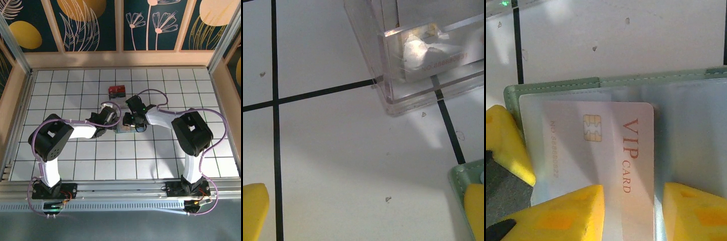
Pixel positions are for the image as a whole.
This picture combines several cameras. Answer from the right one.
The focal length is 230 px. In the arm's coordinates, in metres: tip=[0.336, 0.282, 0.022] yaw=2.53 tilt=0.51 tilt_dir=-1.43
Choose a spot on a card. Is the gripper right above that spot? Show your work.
Card: at (629, 144)
Where the gripper would land: (635, 193)
Gap right in the picture ~ -0.001 m
Gap up in the picture ~ 0.021 m
Picture right, in the arm's axes = (cos(yaw), sin(yaw)) = (cos(2.53), sin(2.53)) = (-0.819, 0.574)
Picture up, in the arm's axes = (-sin(yaw), cos(yaw)) = (-0.574, -0.819)
Move = gap right * picture right + gap up * picture up = -0.001 * (-0.819, 0.574) + 0.021 * (-0.574, -0.819) = (-0.011, -0.018) m
New position = tip + move = (0.336, 0.282) + (-0.011, -0.018) = (0.325, 0.264) m
Distance to move = sqrt((-0.011)**2 + (-0.018)**2) = 0.021 m
Lined up (within 0.02 m)? 0.021 >= 0.02, so no
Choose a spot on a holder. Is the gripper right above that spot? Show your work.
Holder: at (646, 78)
Where the gripper would land: (635, 193)
Gap right in the picture ~ 0.003 m
Gap up in the picture ~ 0.048 m
Picture right, in the arm's axes = (cos(yaw), sin(yaw)) = (cos(2.53), sin(2.53)) = (-0.819, 0.574)
Picture up, in the arm's axes = (-sin(yaw), cos(yaw)) = (-0.574, -0.819)
Move = gap right * picture right + gap up * picture up = 0.003 * (-0.819, 0.574) + 0.048 * (-0.574, -0.819) = (-0.030, -0.038) m
New position = tip + move = (0.336, 0.282) + (-0.030, -0.038) = (0.306, 0.244) m
Distance to move = sqrt((-0.030)**2 + (-0.038)**2) = 0.048 m
Lined up (within 0.02 m)? 0.048 >= 0.02, so no
